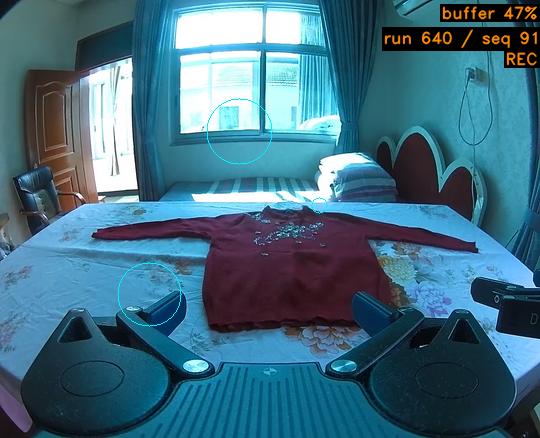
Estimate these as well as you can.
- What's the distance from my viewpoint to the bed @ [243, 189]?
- Around 210 centimeters
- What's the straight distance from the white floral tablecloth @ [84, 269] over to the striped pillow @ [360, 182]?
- Around 174 centimeters
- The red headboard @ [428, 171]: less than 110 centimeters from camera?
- No
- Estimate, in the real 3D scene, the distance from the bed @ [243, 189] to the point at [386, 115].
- Around 156 centimeters
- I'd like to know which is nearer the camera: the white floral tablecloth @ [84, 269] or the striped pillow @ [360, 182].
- The white floral tablecloth
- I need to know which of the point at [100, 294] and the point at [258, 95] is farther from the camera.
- The point at [258, 95]
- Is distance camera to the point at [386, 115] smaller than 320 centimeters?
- Yes
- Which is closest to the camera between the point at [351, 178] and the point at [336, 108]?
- The point at [351, 178]
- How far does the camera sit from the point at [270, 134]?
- Around 234 centimeters
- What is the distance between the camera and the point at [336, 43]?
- Around 186 centimeters
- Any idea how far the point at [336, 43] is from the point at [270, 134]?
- Around 117 centimeters
